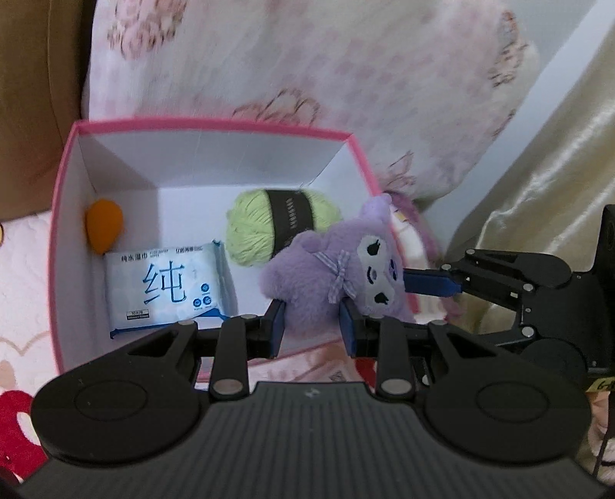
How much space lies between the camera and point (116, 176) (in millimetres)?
242

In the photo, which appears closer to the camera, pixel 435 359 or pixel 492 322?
pixel 435 359

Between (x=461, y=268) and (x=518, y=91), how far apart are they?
1.263ft

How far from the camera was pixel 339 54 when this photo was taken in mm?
230

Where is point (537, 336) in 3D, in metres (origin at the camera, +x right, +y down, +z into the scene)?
(0.123, 0.054, 0.112)

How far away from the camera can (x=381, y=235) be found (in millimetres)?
180

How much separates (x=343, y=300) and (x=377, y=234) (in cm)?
5.4

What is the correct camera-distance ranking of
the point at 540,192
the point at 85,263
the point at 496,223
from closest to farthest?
the point at 85,263 < the point at 540,192 < the point at 496,223

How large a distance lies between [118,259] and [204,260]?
8.6 cm

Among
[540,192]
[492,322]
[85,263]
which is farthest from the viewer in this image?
[492,322]

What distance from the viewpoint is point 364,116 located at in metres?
0.304

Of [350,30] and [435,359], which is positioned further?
[350,30]

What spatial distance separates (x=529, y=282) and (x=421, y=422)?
0.156 meters

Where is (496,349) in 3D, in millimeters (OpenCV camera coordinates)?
(57, 34, 69)

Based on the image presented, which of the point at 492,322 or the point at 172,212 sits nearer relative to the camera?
the point at 172,212

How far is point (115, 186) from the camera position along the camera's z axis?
0.255 meters

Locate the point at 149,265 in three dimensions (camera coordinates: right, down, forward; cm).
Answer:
(-14.9, 2.6, 23.6)

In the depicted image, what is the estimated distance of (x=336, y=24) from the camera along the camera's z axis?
0.657ft

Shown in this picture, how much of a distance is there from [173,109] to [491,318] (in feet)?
2.780

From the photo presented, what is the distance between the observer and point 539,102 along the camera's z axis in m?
0.527

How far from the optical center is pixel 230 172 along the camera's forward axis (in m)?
0.307

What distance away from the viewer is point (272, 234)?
257mm

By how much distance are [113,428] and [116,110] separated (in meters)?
0.246
